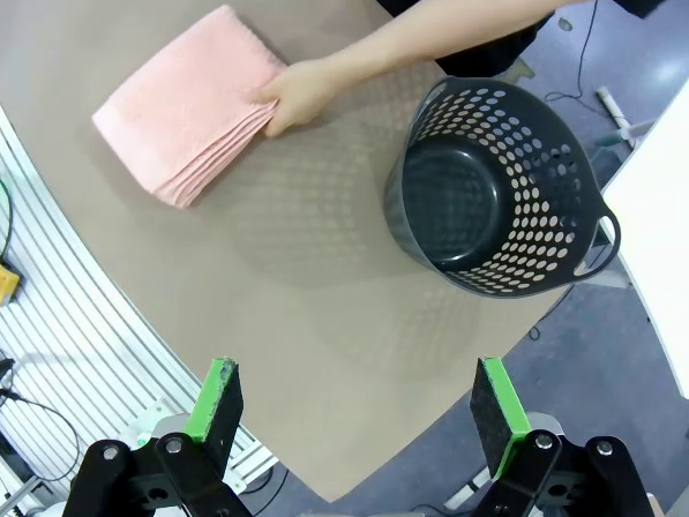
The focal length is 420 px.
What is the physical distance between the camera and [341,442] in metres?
0.609

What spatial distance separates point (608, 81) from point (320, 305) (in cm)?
195.3

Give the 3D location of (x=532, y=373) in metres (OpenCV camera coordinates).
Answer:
(0.778, 0.473, 1.565)

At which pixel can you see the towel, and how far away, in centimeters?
(180,103), 51.8 centimeters

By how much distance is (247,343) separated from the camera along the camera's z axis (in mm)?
589

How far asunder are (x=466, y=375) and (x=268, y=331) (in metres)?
0.319

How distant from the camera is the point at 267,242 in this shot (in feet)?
1.934

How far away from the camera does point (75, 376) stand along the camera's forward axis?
0.687m

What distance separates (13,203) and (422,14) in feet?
2.706

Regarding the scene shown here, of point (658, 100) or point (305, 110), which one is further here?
point (658, 100)

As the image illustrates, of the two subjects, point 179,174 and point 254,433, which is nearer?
point 179,174

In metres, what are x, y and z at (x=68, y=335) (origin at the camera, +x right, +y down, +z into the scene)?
(-0.540, 0.150, 0.685)

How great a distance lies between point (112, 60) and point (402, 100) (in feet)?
1.555

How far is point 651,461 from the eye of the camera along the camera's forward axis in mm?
1684

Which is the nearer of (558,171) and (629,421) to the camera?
(558,171)

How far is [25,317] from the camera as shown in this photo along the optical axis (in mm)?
672

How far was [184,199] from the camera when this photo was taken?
53.7 centimetres

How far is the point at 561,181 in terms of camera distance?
514 millimetres
